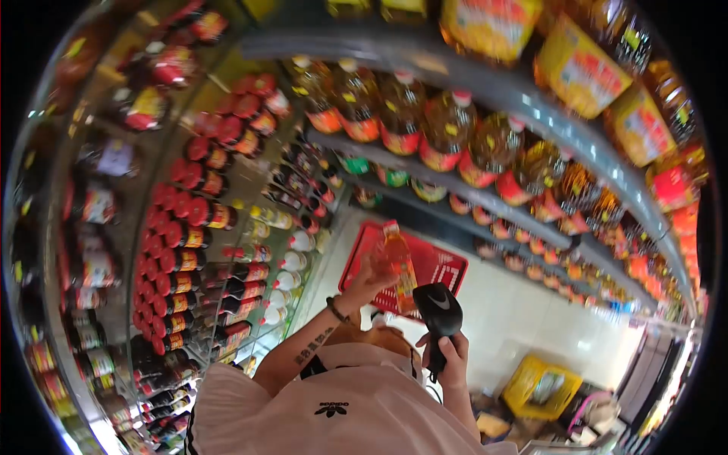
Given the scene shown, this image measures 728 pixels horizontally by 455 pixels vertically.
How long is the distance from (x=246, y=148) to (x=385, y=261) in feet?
1.414

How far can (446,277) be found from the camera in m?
1.050

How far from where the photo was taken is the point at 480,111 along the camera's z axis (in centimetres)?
34.5

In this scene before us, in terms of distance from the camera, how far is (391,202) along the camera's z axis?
1.340m

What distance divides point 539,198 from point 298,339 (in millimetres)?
671

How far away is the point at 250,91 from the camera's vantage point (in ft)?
1.448

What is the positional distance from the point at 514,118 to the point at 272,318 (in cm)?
121.4

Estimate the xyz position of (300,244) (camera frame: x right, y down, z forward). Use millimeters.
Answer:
(-275, 35, 1038)

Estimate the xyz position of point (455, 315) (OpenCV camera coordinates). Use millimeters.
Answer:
(150, 124, 331)

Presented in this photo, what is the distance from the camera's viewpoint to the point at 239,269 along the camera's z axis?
661 mm

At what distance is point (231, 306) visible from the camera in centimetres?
68.5

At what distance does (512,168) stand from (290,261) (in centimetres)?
94.9

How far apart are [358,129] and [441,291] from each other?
0.432 meters

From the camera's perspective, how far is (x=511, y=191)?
491 mm

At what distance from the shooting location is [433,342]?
361 mm

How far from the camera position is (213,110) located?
0.443 metres

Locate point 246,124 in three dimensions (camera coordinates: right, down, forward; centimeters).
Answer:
(-26.7, -26.2, 45.1)
